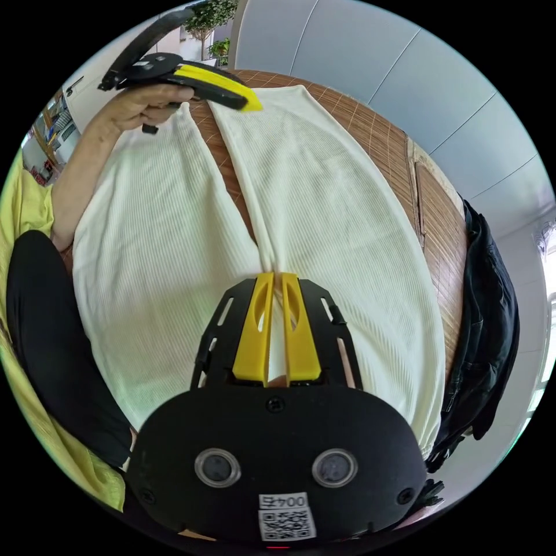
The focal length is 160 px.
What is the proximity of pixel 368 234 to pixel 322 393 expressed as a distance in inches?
7.38

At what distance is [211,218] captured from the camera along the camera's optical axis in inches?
5.54

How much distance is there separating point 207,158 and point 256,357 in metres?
0.21

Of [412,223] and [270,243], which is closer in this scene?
[270,243]

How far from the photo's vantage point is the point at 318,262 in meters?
0.16

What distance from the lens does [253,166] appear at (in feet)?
0.52

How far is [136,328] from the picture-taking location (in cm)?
12.1

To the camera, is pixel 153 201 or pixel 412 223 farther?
pixel 412 223

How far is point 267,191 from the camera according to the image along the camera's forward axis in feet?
0.51

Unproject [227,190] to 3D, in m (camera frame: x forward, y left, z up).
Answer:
(0.151, 0.055, 0.097)

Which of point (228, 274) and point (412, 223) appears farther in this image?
point (412, 223)

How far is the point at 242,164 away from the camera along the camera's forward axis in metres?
0.15

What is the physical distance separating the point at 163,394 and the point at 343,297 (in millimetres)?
210

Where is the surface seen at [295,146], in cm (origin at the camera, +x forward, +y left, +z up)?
(18.0, -2.2, 19.1)

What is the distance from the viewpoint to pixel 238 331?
0.08 meters

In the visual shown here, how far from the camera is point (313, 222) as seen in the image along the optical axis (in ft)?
0.53

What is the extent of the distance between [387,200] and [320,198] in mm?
123

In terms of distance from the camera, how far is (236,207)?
14.8 centimetres

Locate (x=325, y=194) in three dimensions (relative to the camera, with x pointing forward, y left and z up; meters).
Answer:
(0.172, -0.055, 0.104)

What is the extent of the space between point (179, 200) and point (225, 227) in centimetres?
6.9

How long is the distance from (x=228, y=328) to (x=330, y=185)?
0.20 m
